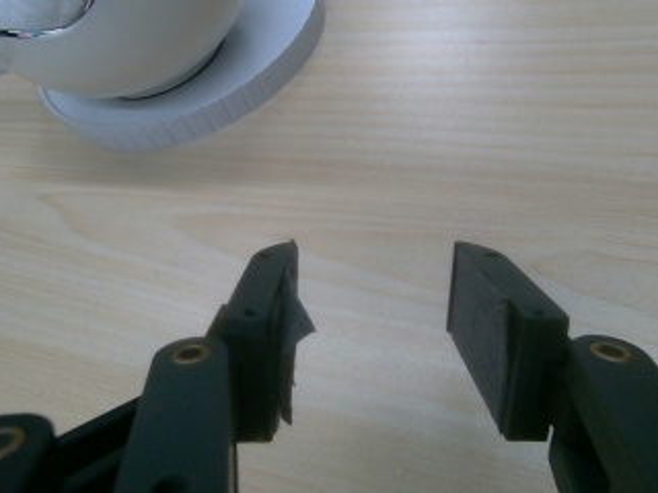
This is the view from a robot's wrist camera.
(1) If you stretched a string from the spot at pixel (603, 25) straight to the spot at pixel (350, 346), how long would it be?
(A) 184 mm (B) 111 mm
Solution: A
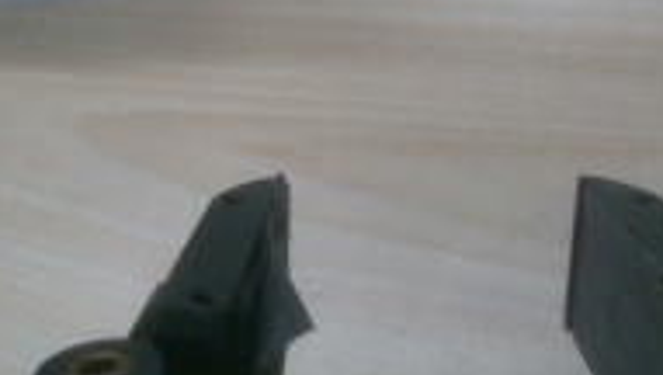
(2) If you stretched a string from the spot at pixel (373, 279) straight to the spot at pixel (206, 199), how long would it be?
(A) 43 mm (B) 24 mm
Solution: A
